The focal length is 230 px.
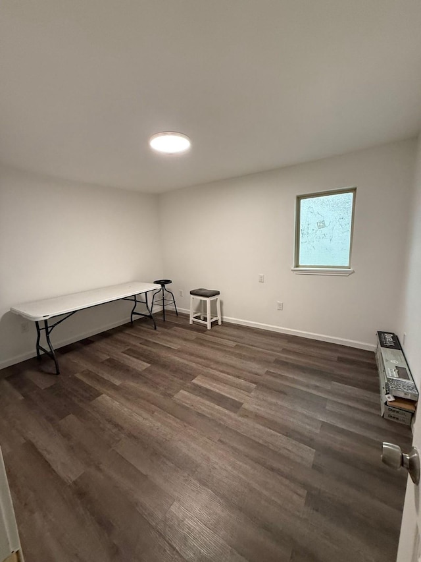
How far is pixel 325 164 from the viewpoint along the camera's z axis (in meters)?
2.71

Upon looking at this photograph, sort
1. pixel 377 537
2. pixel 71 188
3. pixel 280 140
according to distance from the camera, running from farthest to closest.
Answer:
pixel 71 188, pixel 280 140, pixel 377 537

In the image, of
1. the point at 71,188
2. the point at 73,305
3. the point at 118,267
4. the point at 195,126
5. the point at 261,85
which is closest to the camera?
the point at 261,85

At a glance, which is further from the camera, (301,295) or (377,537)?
(301,295)

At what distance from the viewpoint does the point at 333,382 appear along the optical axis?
2.21 m

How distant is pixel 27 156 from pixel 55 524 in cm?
297

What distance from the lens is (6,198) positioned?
2605 millimetres

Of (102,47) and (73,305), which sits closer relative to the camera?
(102,47)

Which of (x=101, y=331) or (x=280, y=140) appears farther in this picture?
(x=101, y=331)

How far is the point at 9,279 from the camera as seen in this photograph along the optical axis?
2.68 metres

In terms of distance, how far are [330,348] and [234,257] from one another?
1.83m

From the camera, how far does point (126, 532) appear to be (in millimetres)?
1117

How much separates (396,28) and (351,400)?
2425mm

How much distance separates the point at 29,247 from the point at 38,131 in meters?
1.54

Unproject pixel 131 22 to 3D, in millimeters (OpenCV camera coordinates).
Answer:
(-345, -1123, 984)

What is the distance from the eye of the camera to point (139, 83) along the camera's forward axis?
4.42 feet

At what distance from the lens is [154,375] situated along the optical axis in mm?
2424

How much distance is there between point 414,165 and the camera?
2.23 m

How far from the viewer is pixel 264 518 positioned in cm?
116

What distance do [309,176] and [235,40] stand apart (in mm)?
2077

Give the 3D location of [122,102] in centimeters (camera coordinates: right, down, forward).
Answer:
(-59, -119, 151)

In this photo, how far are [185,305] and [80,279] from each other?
1895mm

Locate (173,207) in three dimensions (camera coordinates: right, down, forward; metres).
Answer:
(-0.68, -1.37, 4.19)
